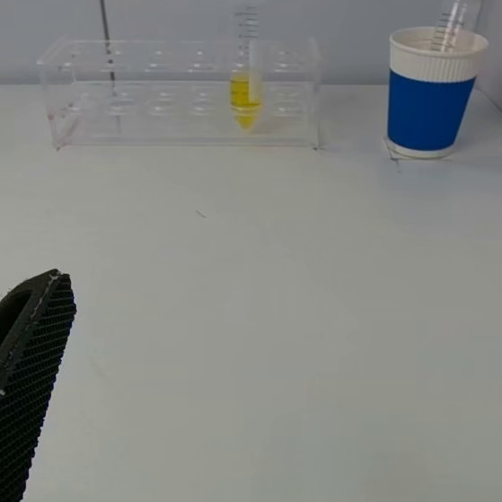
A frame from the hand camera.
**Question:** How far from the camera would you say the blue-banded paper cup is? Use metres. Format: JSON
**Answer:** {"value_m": 0.451}

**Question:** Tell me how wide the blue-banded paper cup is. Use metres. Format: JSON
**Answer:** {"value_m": 0.063}

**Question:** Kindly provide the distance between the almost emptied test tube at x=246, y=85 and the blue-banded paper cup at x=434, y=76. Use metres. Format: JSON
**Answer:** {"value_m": 0.153}

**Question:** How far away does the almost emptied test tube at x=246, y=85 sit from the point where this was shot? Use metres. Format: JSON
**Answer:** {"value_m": 0.496}

